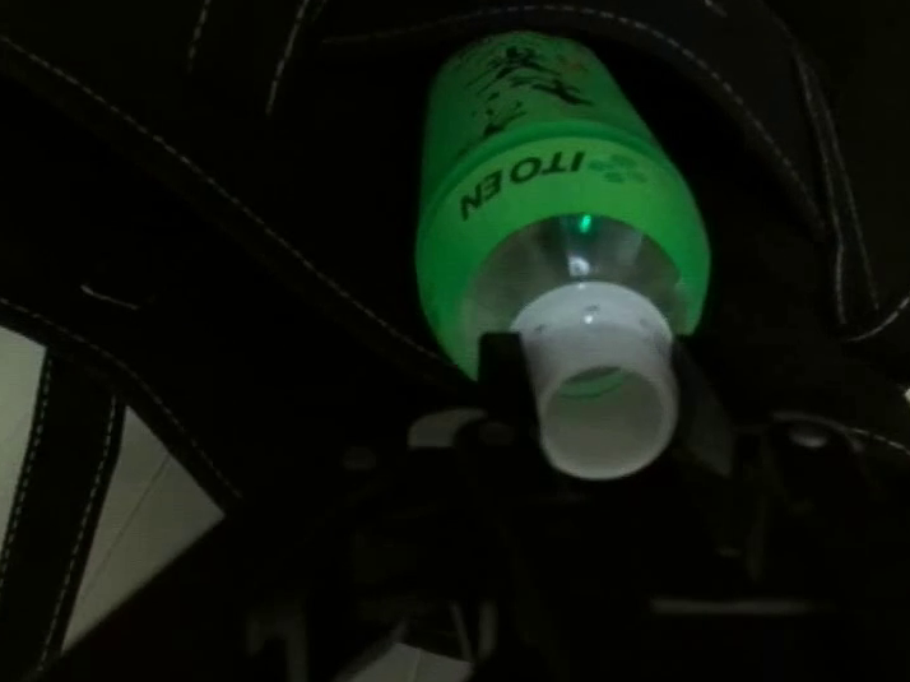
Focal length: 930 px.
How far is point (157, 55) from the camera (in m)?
0.282
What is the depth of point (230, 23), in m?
0.273
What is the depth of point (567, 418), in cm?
16.6
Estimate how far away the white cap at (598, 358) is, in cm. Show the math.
True size ≈ 3.6 cm
Edges: (579, 282), (629, 473)
Size in the image = √((629 - 579)² + (473 - 282)²) = 197 px
Depth = focal length × true size / size in the image = 930 × 3.6 / 197 = 17.0 cm
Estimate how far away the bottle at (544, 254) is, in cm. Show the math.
True size ≈ 6.3 cm
Edges: (417, 245), (708, 266)
Size in the image = √((708 - 417)² + (266 - 245)²) = 292 px
Depth = focal length × true size / size in the image = 930 × 6.3 / 292 = 20.1 cm
